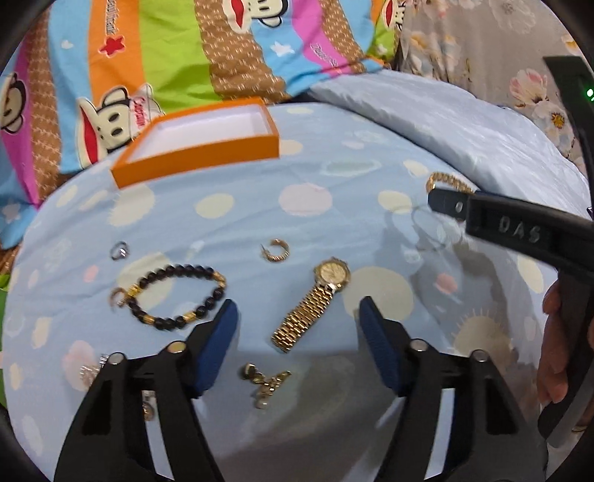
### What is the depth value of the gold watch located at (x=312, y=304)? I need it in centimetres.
13.3 cm.

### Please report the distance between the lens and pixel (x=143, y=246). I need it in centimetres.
16.3 cm.

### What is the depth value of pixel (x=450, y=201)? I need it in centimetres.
12.5 cm.

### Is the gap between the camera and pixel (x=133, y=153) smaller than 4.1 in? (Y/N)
N.

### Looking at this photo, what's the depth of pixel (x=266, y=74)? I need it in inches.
16.4 in.

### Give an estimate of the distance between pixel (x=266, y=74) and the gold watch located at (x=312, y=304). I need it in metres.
0.511 m.

